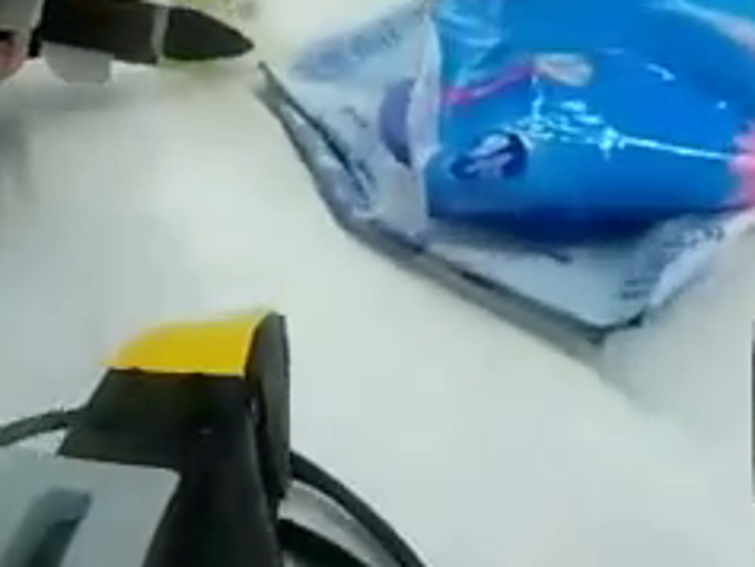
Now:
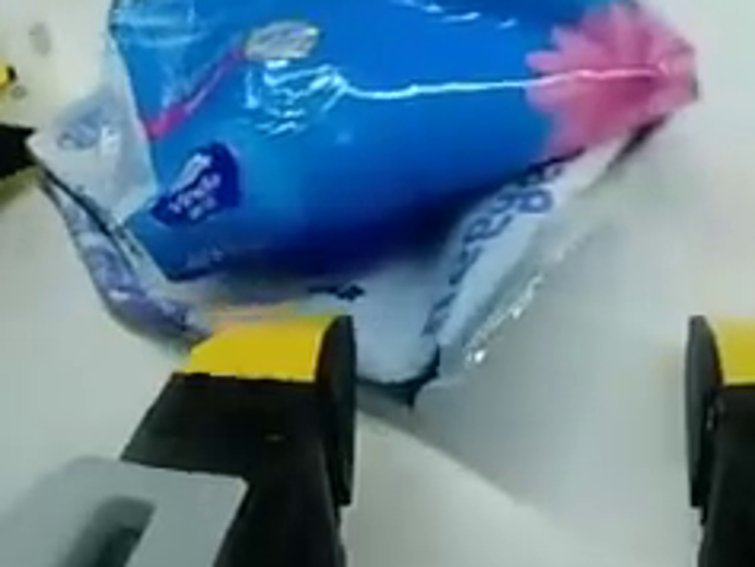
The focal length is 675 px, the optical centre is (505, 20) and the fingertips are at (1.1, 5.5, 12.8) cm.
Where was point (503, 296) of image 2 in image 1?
[680, 287]
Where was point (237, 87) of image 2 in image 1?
[525, 93]
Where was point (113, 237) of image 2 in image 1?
[350, 165]
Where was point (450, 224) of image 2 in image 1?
[647, 230]
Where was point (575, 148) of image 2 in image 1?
[741, 204]
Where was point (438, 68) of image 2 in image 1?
[674, 129]
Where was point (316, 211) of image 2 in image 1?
[568, 197]
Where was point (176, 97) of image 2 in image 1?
[467, 82]
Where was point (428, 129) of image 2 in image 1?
[660, 169]
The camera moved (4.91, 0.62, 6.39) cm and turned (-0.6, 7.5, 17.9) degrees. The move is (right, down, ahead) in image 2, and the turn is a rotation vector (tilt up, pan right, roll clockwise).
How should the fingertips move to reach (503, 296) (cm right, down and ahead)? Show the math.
In image 1: (680, 287)
Lens distortion: too large to triangulate
Depth ≈ 12.5 cm
Right of the camera ≈ 0.0 cm
Down from the camera ≈ 5.4 cm
Offset = (right, down, depth) − fingertips = (0.0, 5.4, 12.5) − (1.1, 5.5, 12.8) = (-1.1, -0.1, -0.3) cm
Between the fingers? yes
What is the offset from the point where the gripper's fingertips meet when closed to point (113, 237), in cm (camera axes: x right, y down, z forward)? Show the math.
In image 1: (350, 165)
Lens distortion: too large to triangulate
Depth ≈ 17.3 cm
Right of the camera ≈ -12.0 cm
Down from the camera ≈ 6.6 cm
Offset = (right, down, depth) − fingertips = (-12.0, 6.6, 17.3) − (1.1, 5.5, 12.8) = (-13.1, 1.1, 4.5) cm
Between the fingers? no
